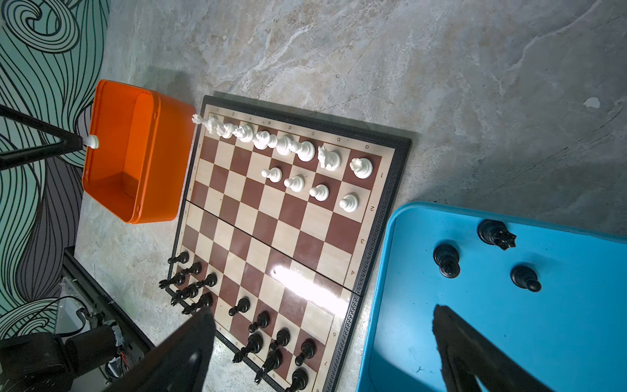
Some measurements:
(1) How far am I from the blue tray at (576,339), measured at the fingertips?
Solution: 19.8 centimetres.
